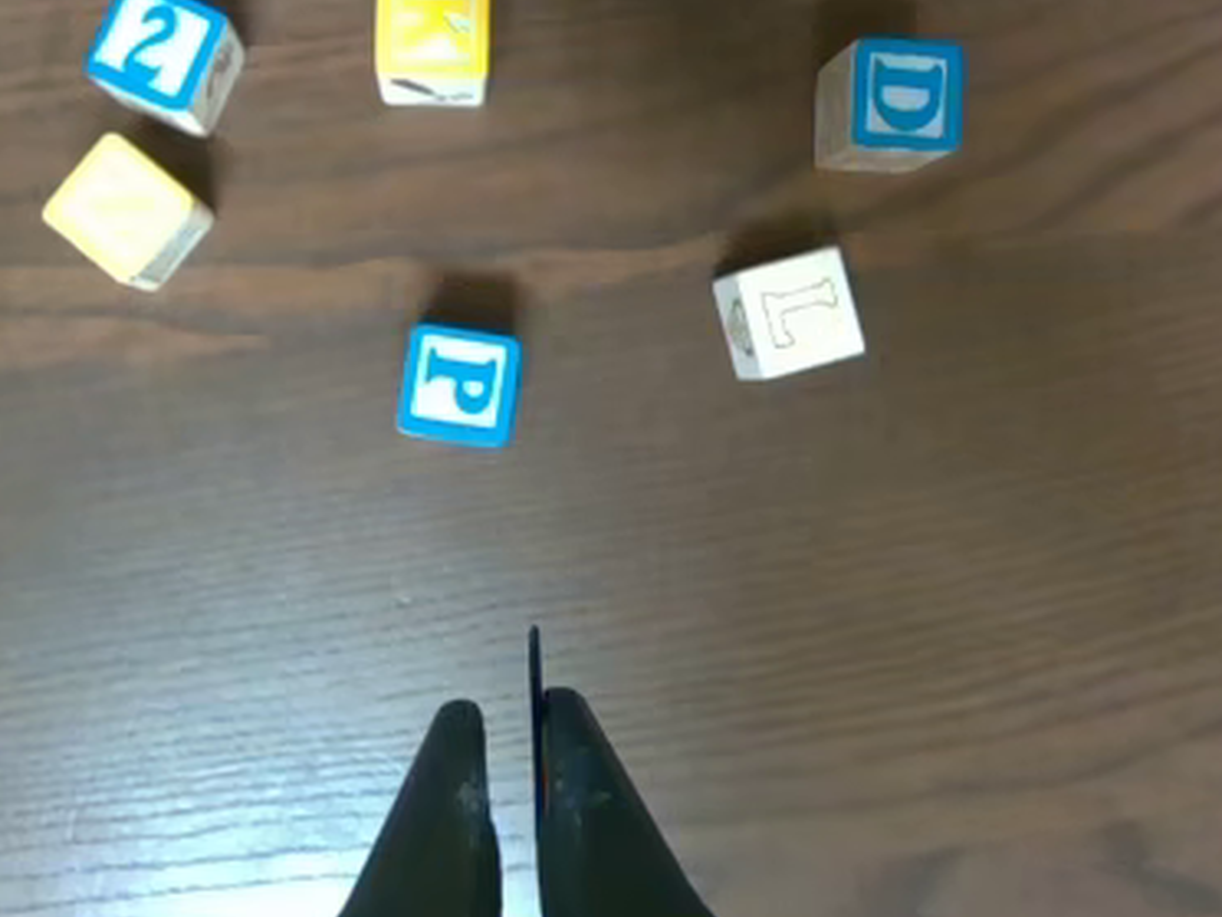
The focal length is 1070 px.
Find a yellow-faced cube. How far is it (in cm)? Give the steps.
Position in the image: (126, 215)
Opposite edges: (92, 260), (164, 171)
Span in pixels = sqrt((164 - 92)^2 + (260 - 171)^2) = 114 px
True span ≈ 3.1 cm
Distance from the camera = focal length * true span / span in pixels = 1070 * 3.1 / 114 = 29.1 cm
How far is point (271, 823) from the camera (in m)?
0.319
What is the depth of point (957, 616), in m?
0.328
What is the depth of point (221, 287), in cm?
31.8
